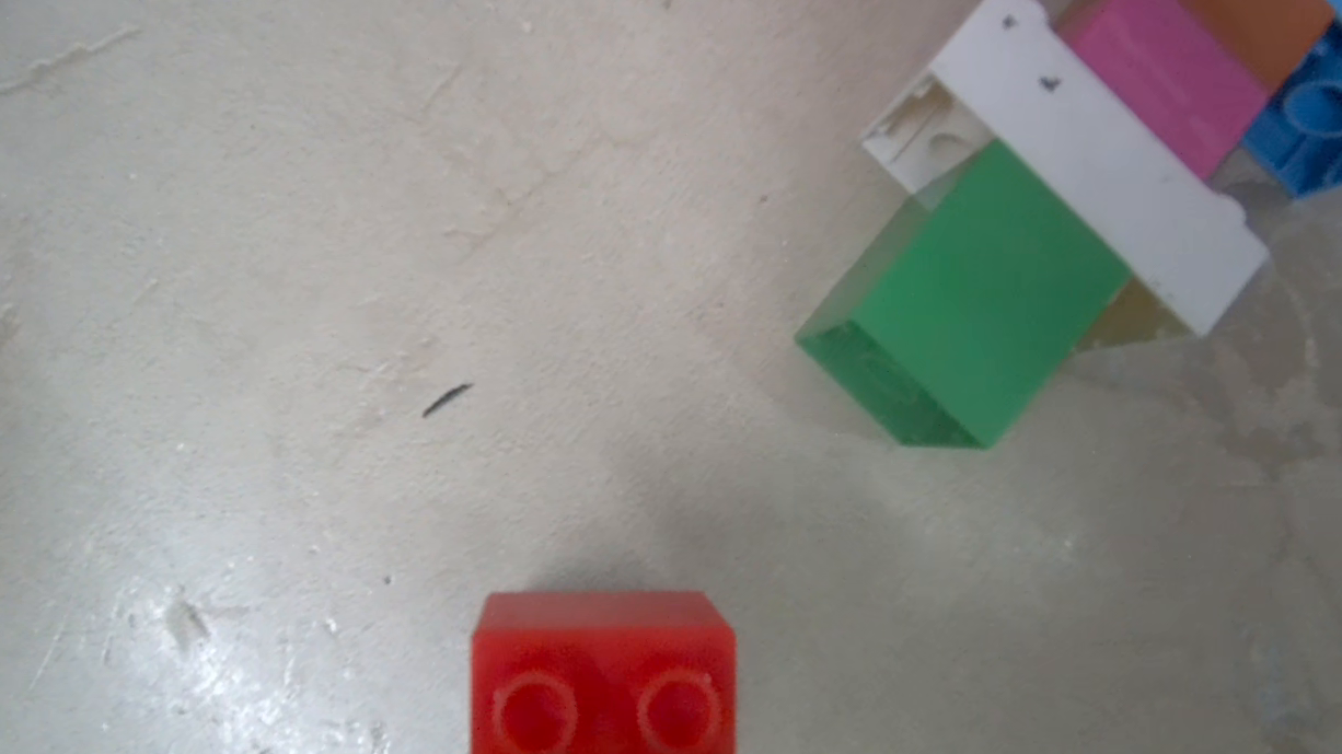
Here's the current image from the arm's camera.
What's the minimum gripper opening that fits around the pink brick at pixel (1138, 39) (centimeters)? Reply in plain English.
My estimate is 1.9 centimeters.
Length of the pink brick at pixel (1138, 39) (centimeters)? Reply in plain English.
around 3.3 centimeters
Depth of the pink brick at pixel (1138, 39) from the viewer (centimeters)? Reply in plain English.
Maybe 12.5 centimeters.
